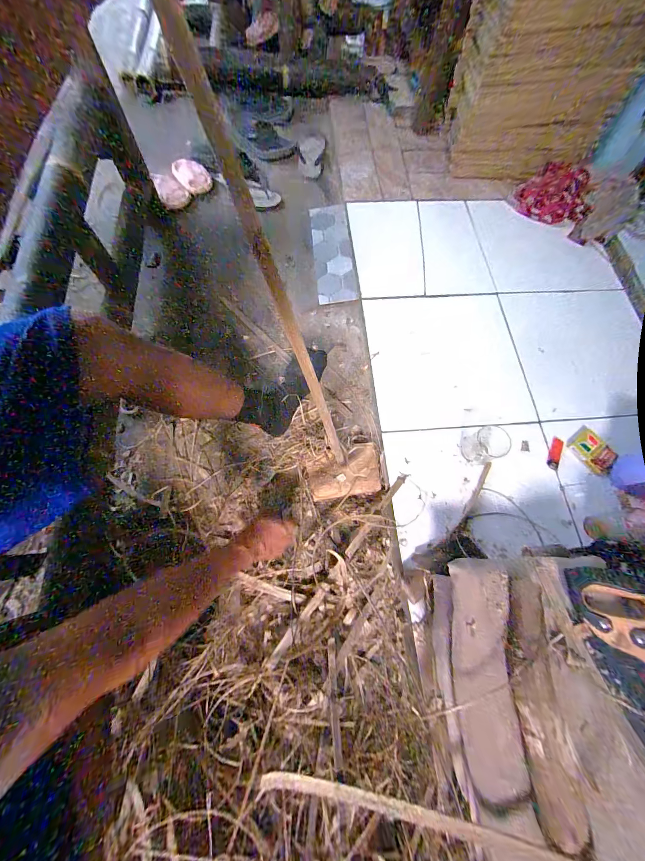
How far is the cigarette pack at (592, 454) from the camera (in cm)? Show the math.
Endpoints: (574, 433), (611, 469)
Real size ~ 12.5 cm
Size in the image = sqrt((611 - 574)**2 + (469 - 433)**2) = 52 px
Focal length ~ 310 px
Depth = focal length * real size / size in the image = 310 * 12.5 / 52 = 74.5 cm
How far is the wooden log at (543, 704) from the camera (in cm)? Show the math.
Endpoints: (516, 575), (571, 855)
Real size ~ 40.0 cm
Size in the image = sqrt((571 - 516)**2 + (855 - 575)**2) = 285 px
Depth = focal length * real size / size in the image = 310 * 40.0 / 285 = 43.5 cm
